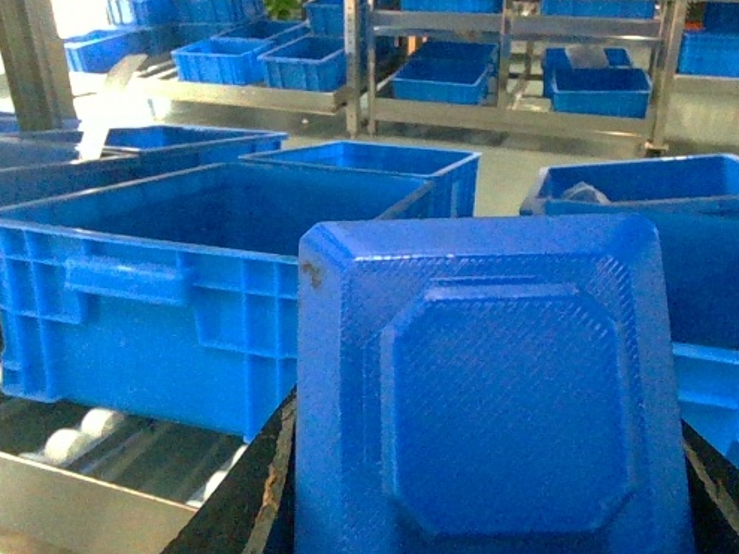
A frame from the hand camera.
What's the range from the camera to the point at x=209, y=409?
I'd say 513 millimeters.
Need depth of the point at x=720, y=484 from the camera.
That's 64 millimeters.
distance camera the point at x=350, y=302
Looks like 67 millimeters.
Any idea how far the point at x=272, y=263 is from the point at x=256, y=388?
I get 108 millimeters.
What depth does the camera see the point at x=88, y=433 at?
Approximately 535 millimeters.
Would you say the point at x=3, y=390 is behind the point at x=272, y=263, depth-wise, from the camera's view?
Yep.
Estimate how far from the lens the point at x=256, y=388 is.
484 millimeters from the camera.
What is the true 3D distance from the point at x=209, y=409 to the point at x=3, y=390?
201 millimeters
